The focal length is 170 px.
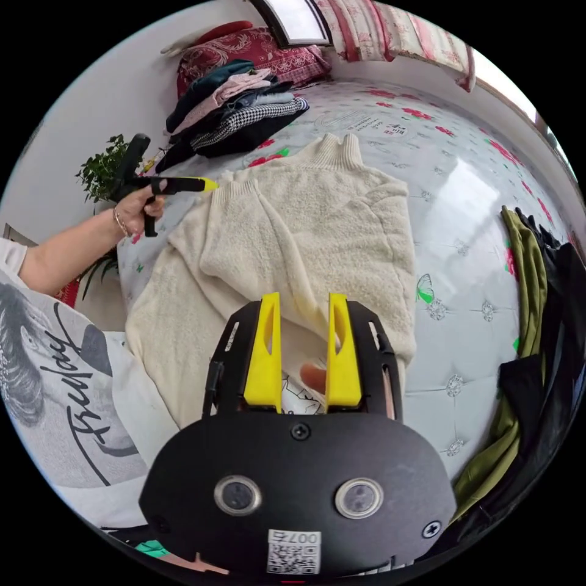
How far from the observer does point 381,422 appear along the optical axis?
4.4 cm

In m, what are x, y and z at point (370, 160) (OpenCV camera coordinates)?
(0.170, -0.310, 0.288)

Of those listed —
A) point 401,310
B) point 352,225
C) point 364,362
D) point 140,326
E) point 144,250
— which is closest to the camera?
point 364,362

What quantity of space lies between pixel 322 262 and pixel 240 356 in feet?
0.56

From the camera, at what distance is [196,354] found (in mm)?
244

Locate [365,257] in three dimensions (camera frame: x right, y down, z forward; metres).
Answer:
(0.089, -0.052, 0.200)

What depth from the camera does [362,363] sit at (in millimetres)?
70

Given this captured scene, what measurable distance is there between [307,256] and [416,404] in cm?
24.7

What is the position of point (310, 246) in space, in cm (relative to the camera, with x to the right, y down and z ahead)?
(2.2, -7.1, 22.9)

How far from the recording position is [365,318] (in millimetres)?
92

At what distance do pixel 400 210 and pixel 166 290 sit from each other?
449 millimetres

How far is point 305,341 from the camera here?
204 mm

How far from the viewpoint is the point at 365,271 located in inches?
7.56

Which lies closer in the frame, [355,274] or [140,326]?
[355,274]

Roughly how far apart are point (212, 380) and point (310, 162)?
42.7 centimetres

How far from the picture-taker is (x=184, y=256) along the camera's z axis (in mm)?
307

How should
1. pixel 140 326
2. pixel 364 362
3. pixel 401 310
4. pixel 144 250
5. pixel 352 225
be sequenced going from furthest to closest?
pixel 144 250 > pixel 140 326 > pixel 352 225 > pixel 401 310 > pixel 364 362

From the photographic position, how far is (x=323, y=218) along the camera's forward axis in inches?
9.61

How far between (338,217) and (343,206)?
0.083ft

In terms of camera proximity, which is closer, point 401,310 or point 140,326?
point 401,310

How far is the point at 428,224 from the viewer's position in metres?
0.22

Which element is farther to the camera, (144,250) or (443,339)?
(144,250)

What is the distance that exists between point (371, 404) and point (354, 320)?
0.152 ft
